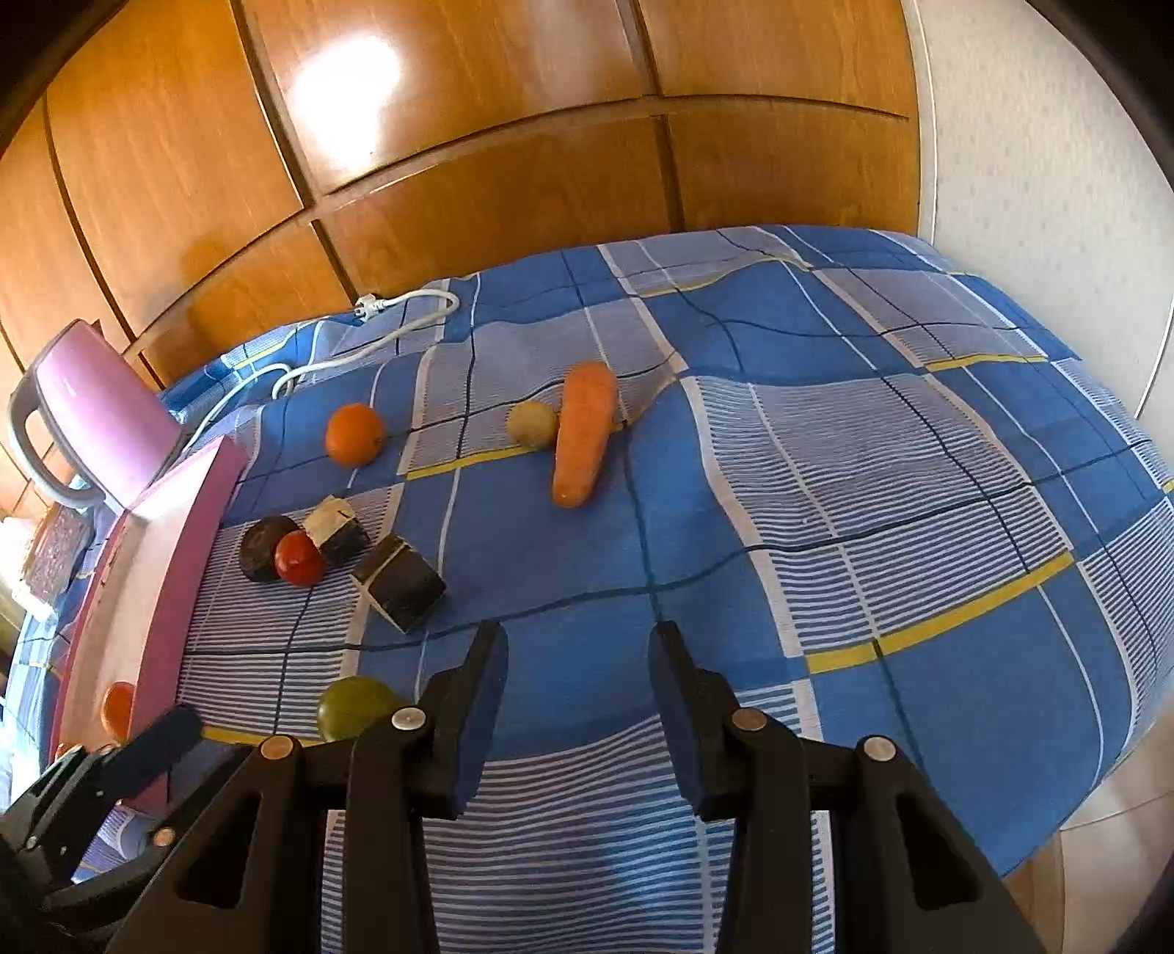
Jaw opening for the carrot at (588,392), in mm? about 23 millimetres
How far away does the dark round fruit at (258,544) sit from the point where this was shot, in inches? about 8.0 inches
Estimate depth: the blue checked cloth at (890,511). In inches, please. about 6.2 inches
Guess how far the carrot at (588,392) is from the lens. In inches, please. about 8.6 inches
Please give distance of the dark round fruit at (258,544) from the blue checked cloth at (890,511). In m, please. about 0.310 metres
